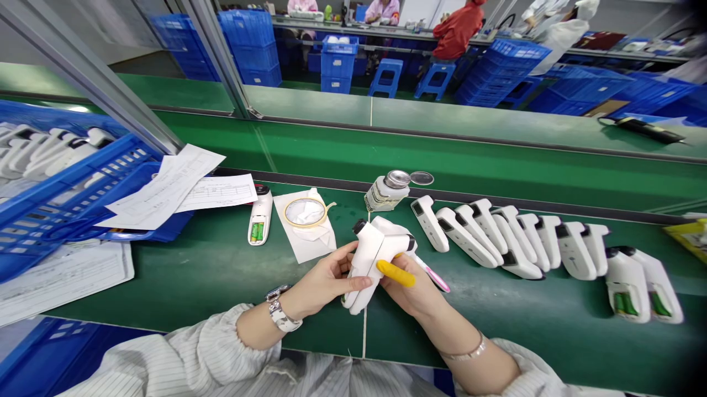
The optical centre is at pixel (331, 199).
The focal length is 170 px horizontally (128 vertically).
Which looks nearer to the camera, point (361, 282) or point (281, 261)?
point (361, 282)

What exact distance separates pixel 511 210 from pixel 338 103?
2.473 ft

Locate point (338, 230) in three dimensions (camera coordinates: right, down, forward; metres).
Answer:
(0.014, 0.082, 0.345)

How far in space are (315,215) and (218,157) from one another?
9.97 inches

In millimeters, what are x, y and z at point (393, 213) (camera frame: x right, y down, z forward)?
(136, 40, 378)

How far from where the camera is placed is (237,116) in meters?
0.589

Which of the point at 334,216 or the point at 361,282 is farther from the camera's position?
the point at 334,216

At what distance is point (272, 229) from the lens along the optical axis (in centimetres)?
34.3

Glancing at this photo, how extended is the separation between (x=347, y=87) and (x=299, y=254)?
2919 mm

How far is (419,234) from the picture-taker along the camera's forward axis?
0.347 meters

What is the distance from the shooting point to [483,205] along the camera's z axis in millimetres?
363

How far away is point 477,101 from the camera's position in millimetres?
2244

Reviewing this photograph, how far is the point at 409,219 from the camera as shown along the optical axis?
36.8 centimetres

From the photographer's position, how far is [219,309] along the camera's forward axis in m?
0.256

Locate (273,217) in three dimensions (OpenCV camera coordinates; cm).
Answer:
(-12.1, 4.8, 36.0)

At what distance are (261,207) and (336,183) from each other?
0.176 m

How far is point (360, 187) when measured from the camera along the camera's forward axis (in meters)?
0.393

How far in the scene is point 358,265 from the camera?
0.748 feet

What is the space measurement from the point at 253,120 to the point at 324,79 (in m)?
2.335

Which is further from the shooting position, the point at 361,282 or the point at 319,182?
the point at 319,182

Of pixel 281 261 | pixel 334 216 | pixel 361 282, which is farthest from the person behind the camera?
pixel 334 216

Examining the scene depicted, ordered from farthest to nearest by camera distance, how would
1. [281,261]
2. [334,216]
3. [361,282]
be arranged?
[334,216] → [281,261] → [361,282]

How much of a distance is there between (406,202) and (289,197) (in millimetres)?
262
